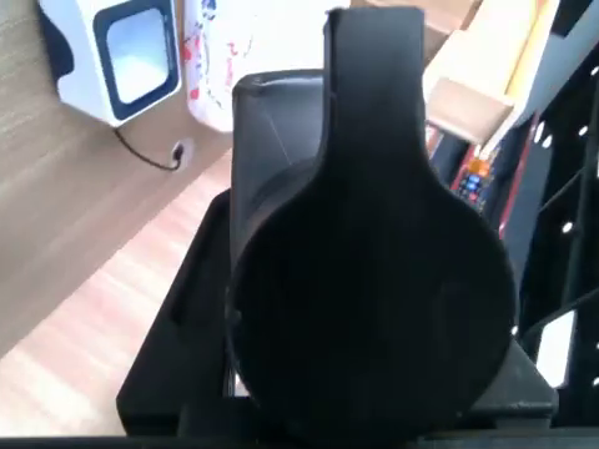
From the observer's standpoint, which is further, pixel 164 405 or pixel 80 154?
pixel 80 154

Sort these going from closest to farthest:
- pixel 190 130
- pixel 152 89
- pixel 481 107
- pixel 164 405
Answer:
pixel 164 405
pixel 152 89
pixel 190 130
pixel 481 107

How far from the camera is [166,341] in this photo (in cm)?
7.7

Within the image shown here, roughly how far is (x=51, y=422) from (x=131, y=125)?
334mm

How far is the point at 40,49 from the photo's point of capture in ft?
1.00

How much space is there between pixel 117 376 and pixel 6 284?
154 millimetres

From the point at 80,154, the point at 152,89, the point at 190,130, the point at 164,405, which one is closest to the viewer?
the point at 164,405

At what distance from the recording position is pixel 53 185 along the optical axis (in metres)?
0.40

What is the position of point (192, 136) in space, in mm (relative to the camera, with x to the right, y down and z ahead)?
(-157, -129, 588)

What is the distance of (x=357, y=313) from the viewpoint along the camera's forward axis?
0.178 ft

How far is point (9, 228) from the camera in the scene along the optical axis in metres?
0.37

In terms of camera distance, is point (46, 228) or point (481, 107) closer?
point (46, 228)

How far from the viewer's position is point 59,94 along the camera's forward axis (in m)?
0.33

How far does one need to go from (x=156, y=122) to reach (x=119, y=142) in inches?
2.48

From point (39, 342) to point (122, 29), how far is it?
14.54 inches

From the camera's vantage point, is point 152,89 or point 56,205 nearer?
point 152,89

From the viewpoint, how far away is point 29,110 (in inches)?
12.80

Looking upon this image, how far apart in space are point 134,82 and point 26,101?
89mm

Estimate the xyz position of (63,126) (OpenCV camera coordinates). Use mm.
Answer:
(-223, -93, 367)

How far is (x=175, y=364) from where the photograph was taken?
7.3cm

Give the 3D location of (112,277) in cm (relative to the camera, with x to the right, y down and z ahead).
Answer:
(-24.8, 7.1, 52.3)

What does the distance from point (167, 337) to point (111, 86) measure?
29.9cm

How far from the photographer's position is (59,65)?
311 millimetres
